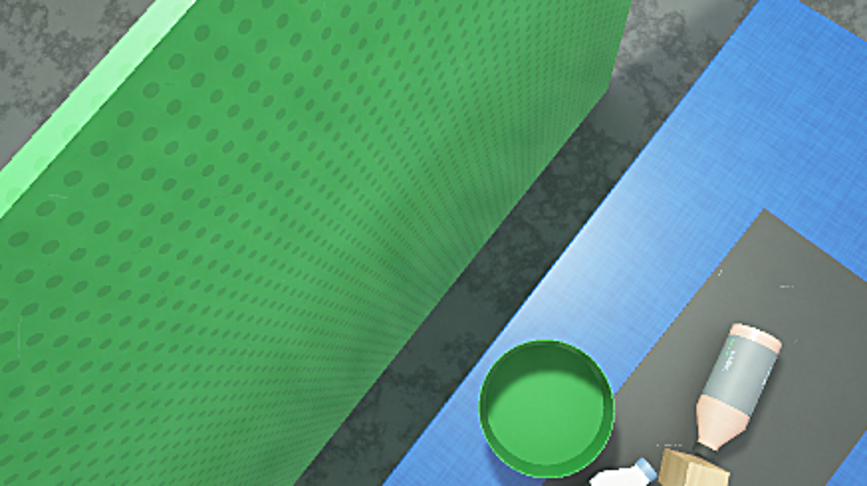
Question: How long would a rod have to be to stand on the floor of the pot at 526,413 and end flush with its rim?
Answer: 84 millimetres

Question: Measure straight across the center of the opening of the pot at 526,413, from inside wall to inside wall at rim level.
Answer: 167 millimetres

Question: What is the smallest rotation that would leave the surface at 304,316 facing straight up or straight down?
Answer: 90°

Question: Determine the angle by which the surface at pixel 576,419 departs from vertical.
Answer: 90°

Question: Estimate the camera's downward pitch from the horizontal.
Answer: 75°

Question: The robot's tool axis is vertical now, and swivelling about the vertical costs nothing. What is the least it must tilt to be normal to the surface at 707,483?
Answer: 0°

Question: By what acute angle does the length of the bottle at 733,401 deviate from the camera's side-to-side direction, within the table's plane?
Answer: 62°

